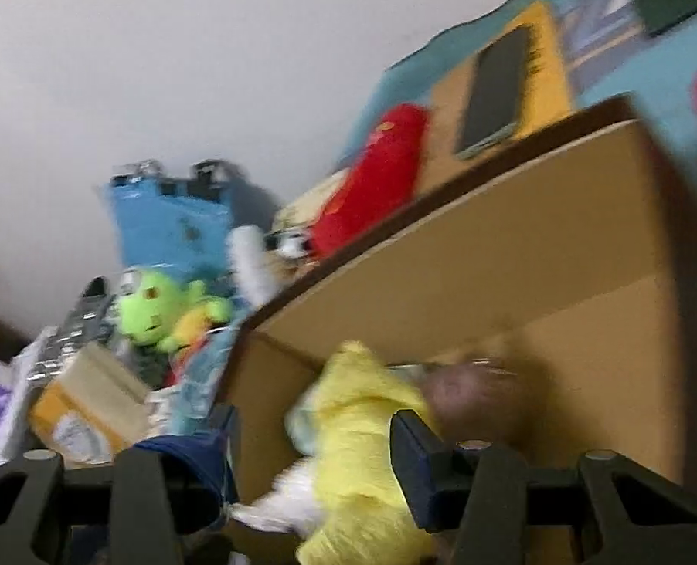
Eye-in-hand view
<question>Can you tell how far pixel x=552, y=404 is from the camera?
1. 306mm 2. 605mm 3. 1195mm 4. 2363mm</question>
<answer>1</answer>
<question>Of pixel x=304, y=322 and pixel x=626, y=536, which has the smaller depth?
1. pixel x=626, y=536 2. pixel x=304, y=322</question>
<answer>1</answer>
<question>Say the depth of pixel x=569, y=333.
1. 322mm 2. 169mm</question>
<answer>1</answer>
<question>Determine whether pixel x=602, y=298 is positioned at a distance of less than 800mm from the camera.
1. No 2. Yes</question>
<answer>2</answer>
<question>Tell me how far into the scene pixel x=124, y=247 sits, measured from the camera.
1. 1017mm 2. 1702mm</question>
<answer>1</answer>
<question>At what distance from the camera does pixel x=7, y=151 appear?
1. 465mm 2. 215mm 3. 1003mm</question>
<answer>3</answer>
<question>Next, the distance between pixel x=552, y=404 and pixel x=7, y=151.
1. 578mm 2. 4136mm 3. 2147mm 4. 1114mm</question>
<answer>4</answer>
